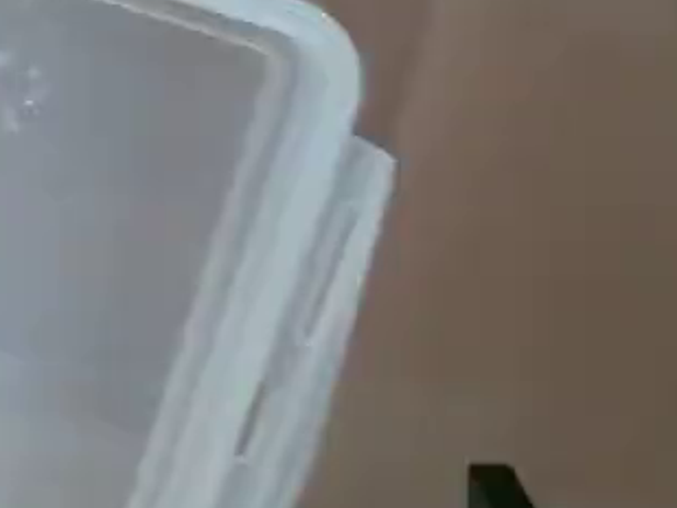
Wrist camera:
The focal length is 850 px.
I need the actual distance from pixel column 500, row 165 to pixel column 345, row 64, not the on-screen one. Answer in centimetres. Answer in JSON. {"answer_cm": 9.5}
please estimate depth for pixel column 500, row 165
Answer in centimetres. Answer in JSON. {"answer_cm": 33.8}
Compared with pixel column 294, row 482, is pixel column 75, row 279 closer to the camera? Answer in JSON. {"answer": true}
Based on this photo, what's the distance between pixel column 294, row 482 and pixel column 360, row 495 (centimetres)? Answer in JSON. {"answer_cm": 3.1}
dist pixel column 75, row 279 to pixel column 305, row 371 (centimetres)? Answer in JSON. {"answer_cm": 10.1}
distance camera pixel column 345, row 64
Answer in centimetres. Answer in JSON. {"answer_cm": 27.0}
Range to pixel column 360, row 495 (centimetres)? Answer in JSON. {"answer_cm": 38.2}
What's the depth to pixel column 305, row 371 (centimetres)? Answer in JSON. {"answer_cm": 35.3}
